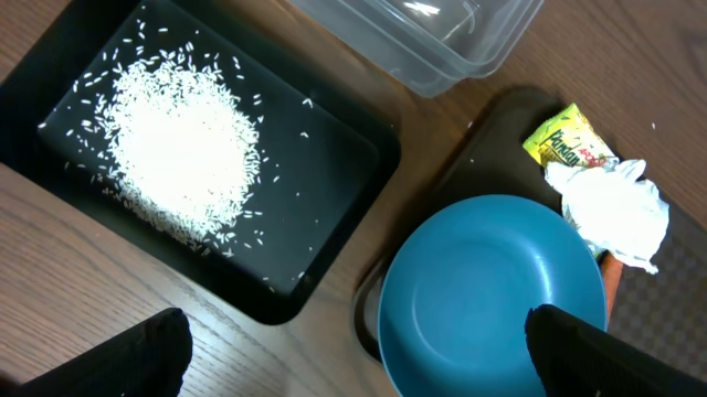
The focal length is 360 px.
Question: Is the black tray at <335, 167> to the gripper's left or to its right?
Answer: For the black tray at <335, 167>, it's left.

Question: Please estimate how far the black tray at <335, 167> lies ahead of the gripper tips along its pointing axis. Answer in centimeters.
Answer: That'd be 23.4 centimeters.

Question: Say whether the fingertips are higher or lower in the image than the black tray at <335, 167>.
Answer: The fingertips are lower in the image.

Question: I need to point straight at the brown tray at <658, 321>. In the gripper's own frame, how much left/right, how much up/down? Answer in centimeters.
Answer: To line the gripper up with the brown tray at <658, 321> in its own frame, it should move 31.4 centimeters to the right and 20.4 centimeters down.

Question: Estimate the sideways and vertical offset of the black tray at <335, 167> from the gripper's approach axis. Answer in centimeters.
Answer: In the gripper frame, pointing the fingers straight at the black tray at <335, 167> calls for a shift of 1.9 centimeters to the left and 4.5 centimeters down.

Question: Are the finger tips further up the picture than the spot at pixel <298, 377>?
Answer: Yes.

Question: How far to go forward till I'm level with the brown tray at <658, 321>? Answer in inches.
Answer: 8.1 inches more.

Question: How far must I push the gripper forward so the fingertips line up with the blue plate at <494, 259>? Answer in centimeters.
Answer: Still 21.0 centimeters.

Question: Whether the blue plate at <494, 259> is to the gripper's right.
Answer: yes

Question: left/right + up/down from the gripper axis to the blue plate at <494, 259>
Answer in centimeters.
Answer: Go 13.2 centimeters to the right and 12.9 centimeters down.

